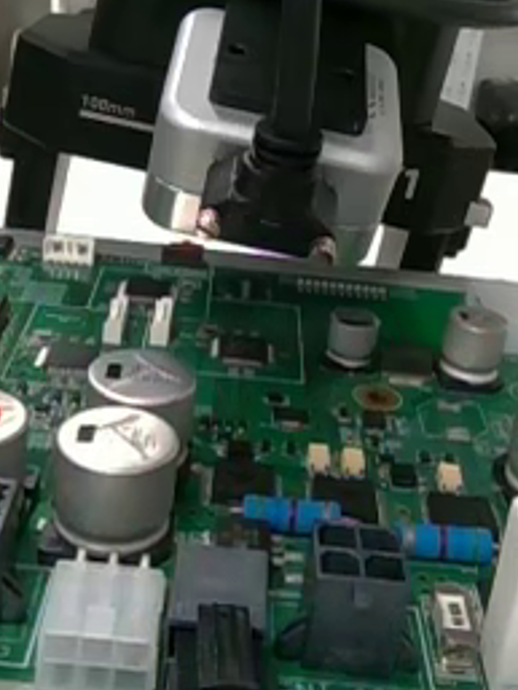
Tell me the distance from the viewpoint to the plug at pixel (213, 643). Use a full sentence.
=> Measured from the camera, the plug at pixel (213, 643) is 122mm away.
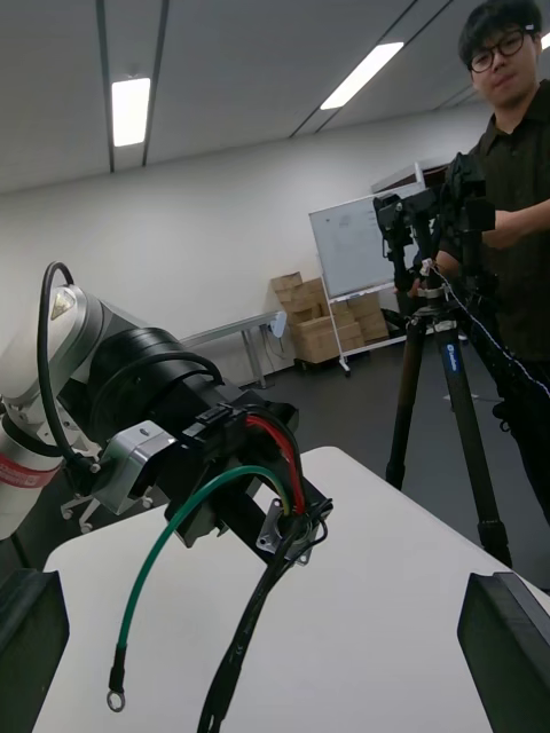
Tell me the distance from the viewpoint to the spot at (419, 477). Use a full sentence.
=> Measured from the camera, the spot at (419, 477) is 2505mm away.
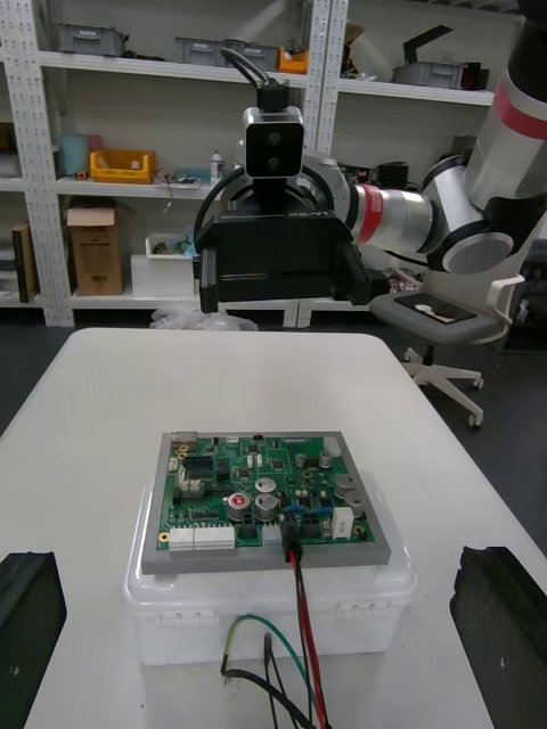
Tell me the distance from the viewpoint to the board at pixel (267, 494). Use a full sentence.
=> Measured from the camera, the board at pixel (267, 494) is 389mm away.
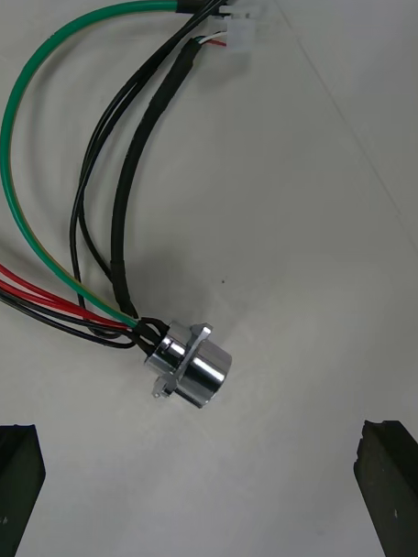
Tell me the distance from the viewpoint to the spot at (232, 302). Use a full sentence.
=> Measured from the camera, the spot at (232, 302) is 167mm away.
